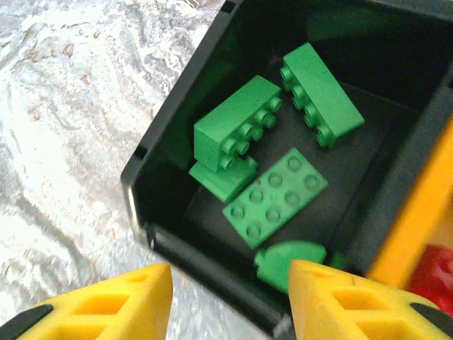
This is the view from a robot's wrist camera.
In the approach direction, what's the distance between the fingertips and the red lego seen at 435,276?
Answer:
Still 39 mm.
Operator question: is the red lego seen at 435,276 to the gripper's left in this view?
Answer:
no
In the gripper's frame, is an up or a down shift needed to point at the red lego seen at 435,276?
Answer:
Move down.
